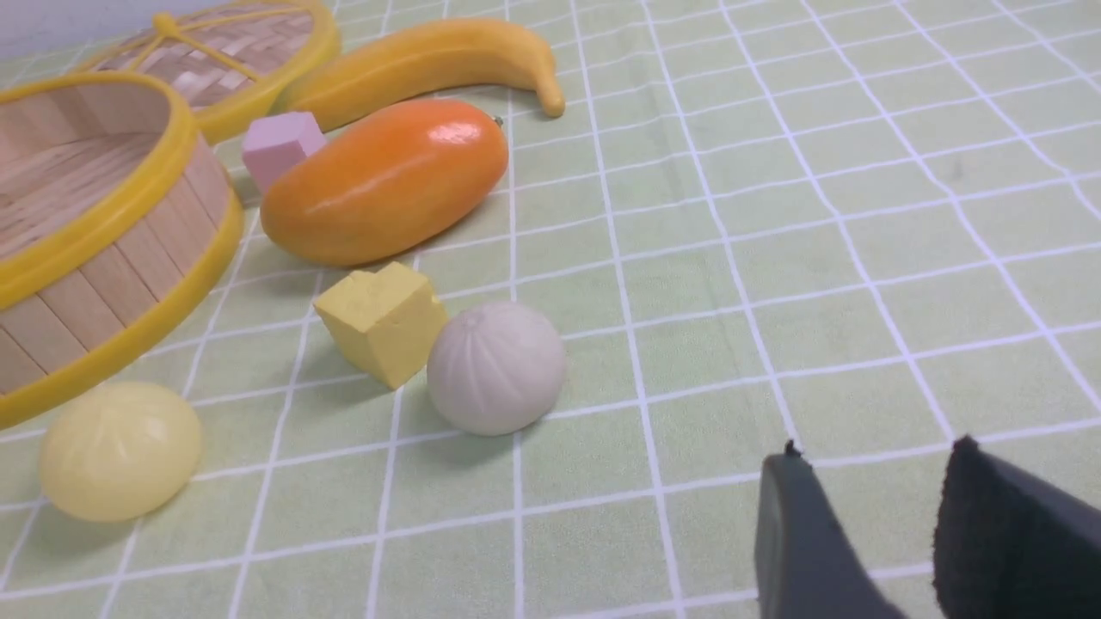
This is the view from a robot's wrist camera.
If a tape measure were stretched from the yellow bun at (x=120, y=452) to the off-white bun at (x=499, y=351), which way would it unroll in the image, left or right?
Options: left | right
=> right
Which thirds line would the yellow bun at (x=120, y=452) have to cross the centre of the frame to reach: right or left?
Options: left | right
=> right
